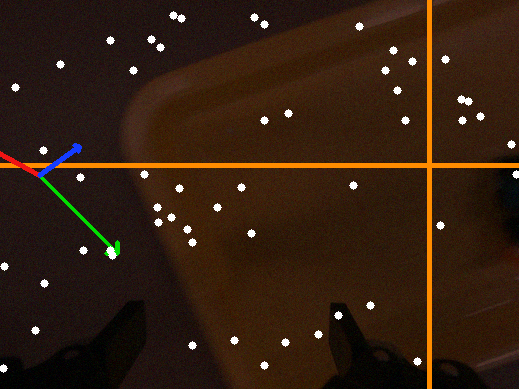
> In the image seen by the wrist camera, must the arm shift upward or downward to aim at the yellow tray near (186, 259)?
To point straight at the yellow tray near (186, 259), the robot's hand shifts in its camera picture up.
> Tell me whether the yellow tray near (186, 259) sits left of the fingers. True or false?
true
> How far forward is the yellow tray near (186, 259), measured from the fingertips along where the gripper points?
Along where the gripper points, the separation between its tips and the yellow tray near (186, 259) is 34mm.
